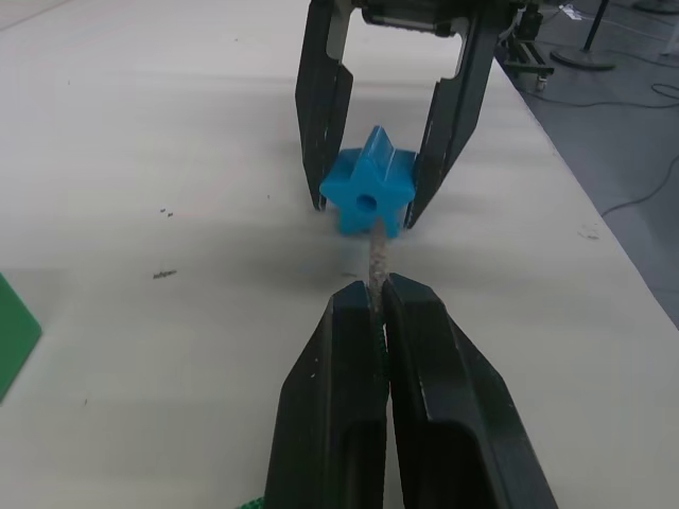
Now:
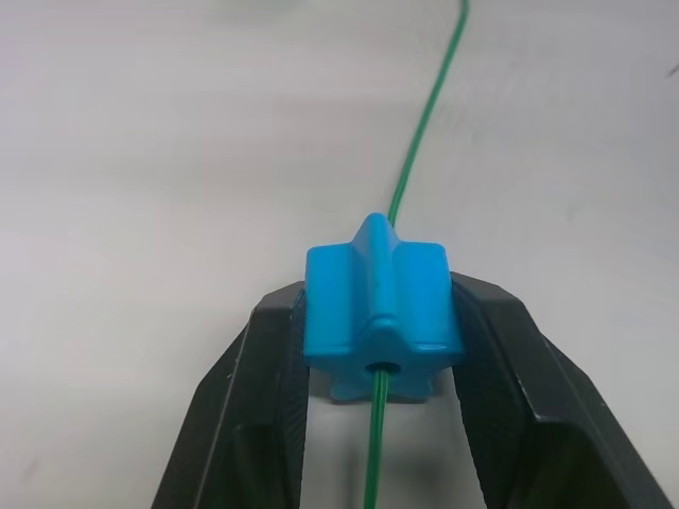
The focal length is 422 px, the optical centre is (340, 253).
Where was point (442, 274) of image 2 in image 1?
moved
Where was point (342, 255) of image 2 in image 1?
moved
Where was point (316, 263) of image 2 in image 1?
moved
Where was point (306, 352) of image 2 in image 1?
on the gripper
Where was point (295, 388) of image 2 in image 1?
on the gripper
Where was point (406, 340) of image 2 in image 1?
on the gripper
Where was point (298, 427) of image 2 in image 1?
on the gripper
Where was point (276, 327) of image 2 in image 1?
on the gripper
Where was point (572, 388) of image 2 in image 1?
on the gripper
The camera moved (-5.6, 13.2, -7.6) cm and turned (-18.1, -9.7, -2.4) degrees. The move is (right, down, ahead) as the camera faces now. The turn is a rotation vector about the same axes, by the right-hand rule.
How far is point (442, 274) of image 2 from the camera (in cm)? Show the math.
Same point in image 1: it moved, so can't triangulate
Depth by eye ≈ 8.9 cm
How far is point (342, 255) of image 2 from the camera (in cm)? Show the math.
Same point in image 1: it moved, so can't triangulate
Depth by eye ≈ 9.4 cm
